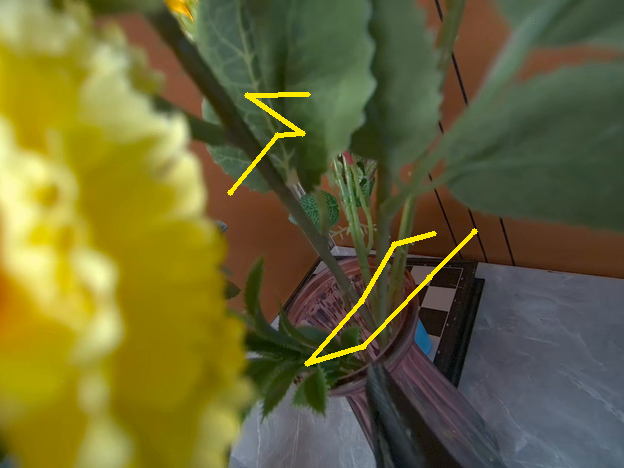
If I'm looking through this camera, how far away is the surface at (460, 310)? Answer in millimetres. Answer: About 335 mm.
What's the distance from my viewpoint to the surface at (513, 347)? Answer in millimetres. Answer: About 308 mm from the camera.
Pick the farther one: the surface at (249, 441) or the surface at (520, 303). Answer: That's the surface at (249, 441).
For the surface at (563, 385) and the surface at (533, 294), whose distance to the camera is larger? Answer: Looks like the surface at (533, 294).
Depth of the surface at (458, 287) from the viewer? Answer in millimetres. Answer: It's 358 mm away.
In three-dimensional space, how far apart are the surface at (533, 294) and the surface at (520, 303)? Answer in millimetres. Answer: About 19 mm.
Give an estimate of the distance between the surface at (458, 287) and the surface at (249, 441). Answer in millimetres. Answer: I'd say 365 mm.
